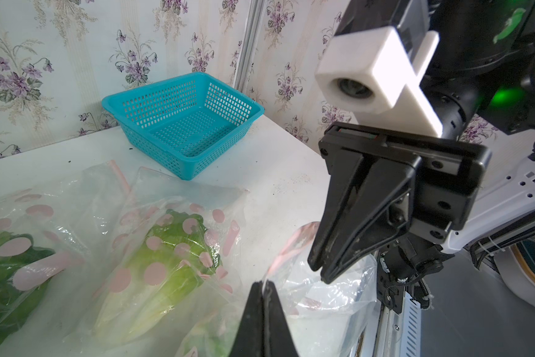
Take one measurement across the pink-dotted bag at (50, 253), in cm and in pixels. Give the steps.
Actual span ≈ 27.0 cm
Edges: (50, 182), (50, 343)
Span in the image = 343 − 182 = 161 px
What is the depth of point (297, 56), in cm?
76.2
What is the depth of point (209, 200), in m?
0.494
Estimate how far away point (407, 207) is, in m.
0.144
